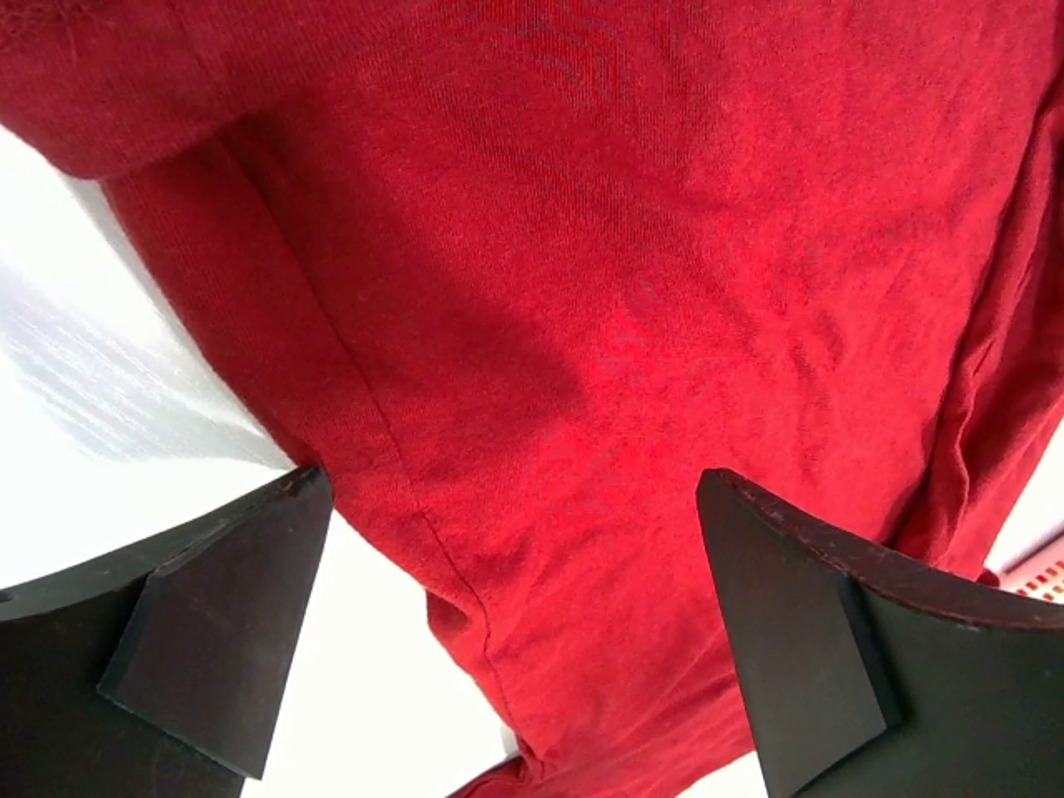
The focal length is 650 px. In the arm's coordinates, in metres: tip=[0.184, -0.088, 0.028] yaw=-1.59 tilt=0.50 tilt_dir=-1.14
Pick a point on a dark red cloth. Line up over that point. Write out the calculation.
Dark red cloth: pixel (529, 265)
Spot straight below the gripper: (480, 431)
Gap right in the image ≈ 0.014 m
Gap up in the image ≈ 0.042 m
Image right, in the arm's axes = (cos(yaw), sin(yaw)) = (cos(-1.59), sin(-1.59)) = (-0.019, -1.000)
Image up, in the arm's axes = (-sin(yaw), cos(yaw)) = (1.000, -0.019)
Move = gap right × image right + gap up × image up = 0.014 × (-0.019, -1.000) + 0.042 × (1.000, -0.019) = (0.042, -0.015) m
Target = tip + move = (0.184, -0.088) + (0.042, -0.015) = (0.226, -0.103) m
Length of the move = √(0.042² + (-0.015)²) = 0.045 m
Already lined up (within 0.02 m)? 0.045 ≥ 0.02, so no
